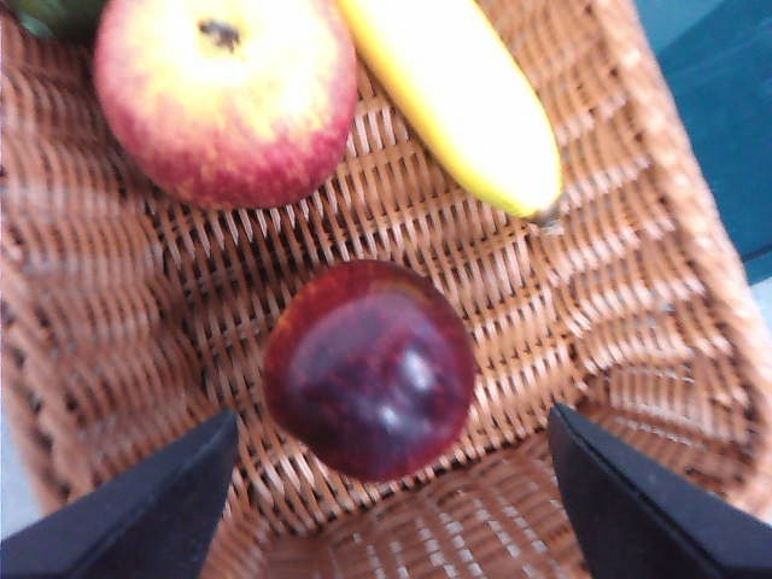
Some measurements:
(1) Using pixel coordinates with the origin at the top-left corner, does the dark maroon plum have a larger x value than the red-yellow apple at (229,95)?
Solution: Yes.
(2) Someone sees this photo reflected in a mirror. Which half, right or left, should they look at to find the red-yellow apple?
Solution: Right.
